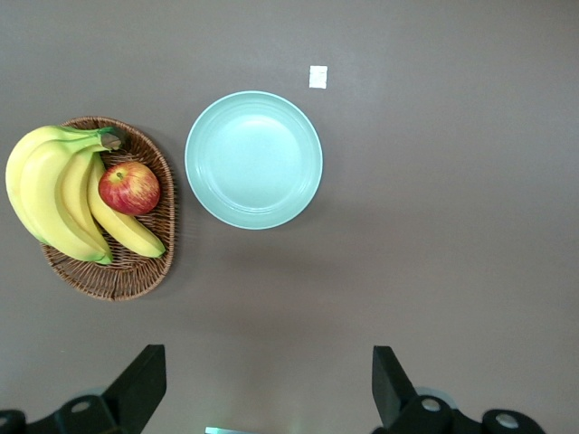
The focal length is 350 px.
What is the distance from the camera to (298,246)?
56.0cm

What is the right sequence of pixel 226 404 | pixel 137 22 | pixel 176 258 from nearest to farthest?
1. pixel 137 22
2. pixel 176 258
3. pixel 226 404

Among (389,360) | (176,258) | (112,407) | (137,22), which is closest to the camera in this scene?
(112,407)

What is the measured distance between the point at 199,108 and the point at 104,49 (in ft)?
0.503

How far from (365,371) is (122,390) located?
0.576 meters

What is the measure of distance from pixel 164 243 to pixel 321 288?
0.260 m

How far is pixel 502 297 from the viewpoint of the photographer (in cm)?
57.8

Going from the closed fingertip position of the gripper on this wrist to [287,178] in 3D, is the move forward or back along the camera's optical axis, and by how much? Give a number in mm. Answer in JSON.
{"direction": "forward", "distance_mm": 362}

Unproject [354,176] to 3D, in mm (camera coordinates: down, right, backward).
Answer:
(-67, 94, -531)

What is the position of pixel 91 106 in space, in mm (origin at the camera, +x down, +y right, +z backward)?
(-168, -294, -510)

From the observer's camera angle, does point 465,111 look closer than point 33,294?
Yes

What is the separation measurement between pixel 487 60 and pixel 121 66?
0.516 metres

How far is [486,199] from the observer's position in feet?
1.761

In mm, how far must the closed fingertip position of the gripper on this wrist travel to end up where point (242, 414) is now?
573

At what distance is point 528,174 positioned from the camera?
52.6 cm

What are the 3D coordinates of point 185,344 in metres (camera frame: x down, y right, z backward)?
(0.215, -0.187, -0.609)

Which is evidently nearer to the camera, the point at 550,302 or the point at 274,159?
the point at 274,159

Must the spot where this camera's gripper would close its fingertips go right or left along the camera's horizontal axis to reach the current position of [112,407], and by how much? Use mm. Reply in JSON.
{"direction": "left", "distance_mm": 47}

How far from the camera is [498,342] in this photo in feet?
1.967

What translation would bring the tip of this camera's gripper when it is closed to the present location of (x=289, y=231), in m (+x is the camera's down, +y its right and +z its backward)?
(-0.045, 0.005, -0.390)

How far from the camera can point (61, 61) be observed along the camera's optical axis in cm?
49.6

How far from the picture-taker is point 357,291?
1.899 ft

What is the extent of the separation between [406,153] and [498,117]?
14.0 cm

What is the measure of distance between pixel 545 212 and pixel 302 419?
545mm

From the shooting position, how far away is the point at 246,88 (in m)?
0.501

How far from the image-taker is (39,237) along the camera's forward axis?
1.504 feet

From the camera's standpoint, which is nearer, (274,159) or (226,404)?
(274,159)
